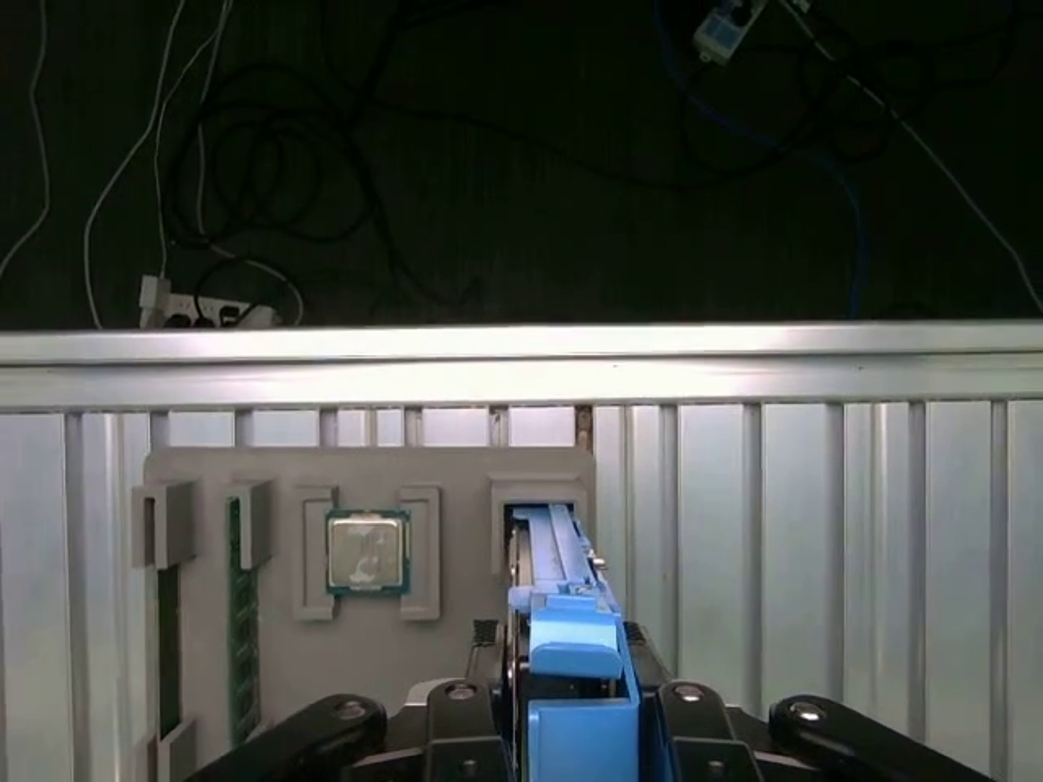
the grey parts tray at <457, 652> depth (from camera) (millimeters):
295
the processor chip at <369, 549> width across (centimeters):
3.6
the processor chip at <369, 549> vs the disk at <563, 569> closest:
disk
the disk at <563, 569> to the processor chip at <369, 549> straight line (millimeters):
130
